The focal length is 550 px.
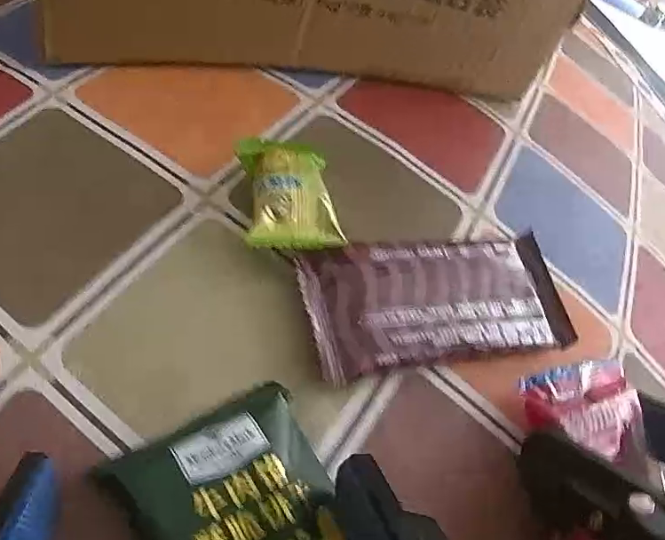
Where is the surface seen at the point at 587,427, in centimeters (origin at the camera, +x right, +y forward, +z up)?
(8.0, 14.9, -4.4)

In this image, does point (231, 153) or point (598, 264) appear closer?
point (231, 153)

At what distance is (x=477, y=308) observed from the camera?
0.17 metres

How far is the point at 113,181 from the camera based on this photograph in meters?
0.16

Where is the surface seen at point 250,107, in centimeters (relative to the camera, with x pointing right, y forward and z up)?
(-2.9, 20.2, 6.2)

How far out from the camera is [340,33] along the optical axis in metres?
0.21

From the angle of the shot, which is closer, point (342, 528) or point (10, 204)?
point (342, 528)

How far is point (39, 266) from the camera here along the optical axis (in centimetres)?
13.7

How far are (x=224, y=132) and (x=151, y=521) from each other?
0.14 m

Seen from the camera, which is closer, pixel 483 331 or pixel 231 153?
pixel 483 331

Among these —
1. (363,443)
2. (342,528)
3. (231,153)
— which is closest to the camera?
(342,528)

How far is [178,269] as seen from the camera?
151 millimetres

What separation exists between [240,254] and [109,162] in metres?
0.06

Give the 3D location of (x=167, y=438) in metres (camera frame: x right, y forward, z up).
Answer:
(-0.036, 0.113, -0.038)

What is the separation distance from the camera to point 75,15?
0.17m

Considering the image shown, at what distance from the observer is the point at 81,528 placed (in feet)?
0.34

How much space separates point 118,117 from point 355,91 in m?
0.10

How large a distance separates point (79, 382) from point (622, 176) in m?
0.29

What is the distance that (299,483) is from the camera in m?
0.12

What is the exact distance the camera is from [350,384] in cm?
14.8

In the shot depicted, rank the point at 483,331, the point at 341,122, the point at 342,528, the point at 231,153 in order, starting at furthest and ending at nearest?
the point at 341,122
the point at 231,153
the point at 483,331
the point at 342,528

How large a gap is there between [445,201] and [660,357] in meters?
0.12

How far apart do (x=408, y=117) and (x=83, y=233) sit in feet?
0.48
